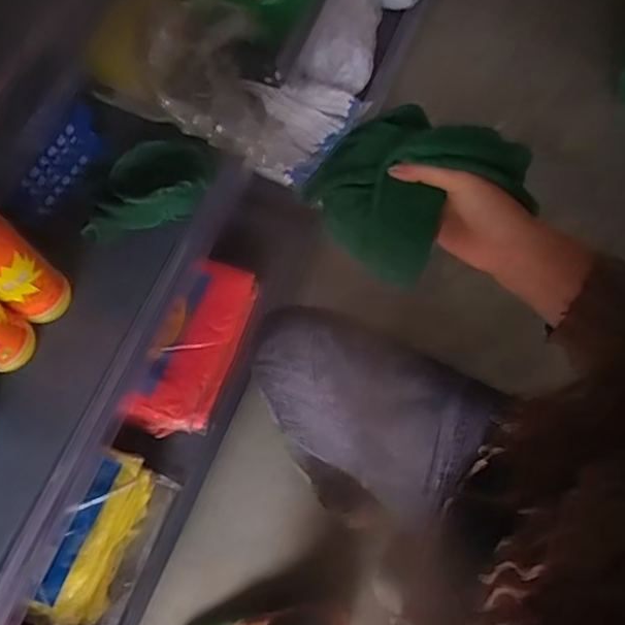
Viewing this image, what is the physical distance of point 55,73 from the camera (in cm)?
58.5

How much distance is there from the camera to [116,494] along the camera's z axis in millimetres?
737

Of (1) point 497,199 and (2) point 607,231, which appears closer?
(1) point 497,199

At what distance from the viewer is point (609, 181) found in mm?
1145

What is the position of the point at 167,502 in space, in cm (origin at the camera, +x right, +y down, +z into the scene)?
(-19.7, 25.9, 79.5)

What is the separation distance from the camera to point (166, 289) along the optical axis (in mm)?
836

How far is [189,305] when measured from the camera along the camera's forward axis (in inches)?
33.28

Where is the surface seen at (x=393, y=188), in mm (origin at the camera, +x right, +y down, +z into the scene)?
(60, -93, 438)

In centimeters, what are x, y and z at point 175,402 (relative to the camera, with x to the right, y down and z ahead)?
(-18.1, 12.0, 77.7)

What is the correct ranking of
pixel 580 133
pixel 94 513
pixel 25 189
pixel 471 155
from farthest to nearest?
pixel 580 133
pixel 94 513
pixel 25 189
pixel 471 155

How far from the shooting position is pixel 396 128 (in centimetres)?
45.6

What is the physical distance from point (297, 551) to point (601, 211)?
87.7 cm

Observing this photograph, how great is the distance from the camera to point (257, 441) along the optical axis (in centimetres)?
95.6

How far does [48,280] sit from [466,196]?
395mm

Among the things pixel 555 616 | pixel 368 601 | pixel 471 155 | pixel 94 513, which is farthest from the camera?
pixel 368 601

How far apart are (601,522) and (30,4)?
1.994 feet

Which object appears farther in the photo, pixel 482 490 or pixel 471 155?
pixel 482 490

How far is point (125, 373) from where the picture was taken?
789 mm

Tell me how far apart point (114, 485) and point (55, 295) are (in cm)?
29.0

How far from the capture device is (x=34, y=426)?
24.40 inches

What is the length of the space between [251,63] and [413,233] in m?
0.38

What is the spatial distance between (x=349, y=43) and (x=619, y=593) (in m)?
0.89

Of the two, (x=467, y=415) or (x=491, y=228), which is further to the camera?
(x=467, y=415)
